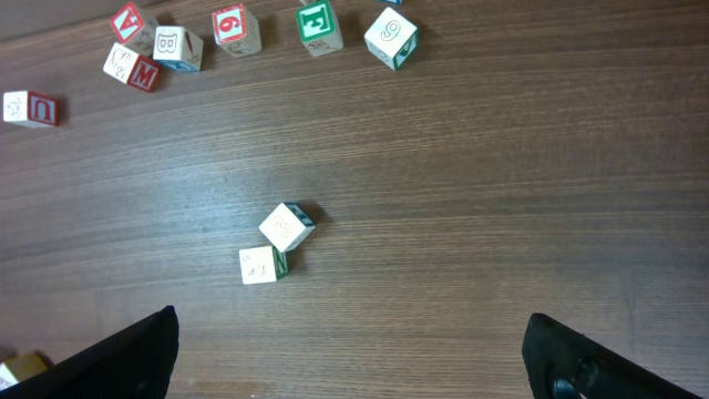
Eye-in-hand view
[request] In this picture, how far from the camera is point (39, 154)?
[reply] Approx. 38.2 centimeters.
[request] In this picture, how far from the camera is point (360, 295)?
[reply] Approx. 31.1 centimeters.
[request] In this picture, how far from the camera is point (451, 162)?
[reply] Approx. 29.8 centimeters.
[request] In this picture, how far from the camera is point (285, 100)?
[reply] Approx. 32.8 centimeters.
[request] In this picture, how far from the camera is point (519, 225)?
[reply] Approx. 28.7 centimeters.
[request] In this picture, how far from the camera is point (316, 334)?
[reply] Approx. 31.8 centimeters.
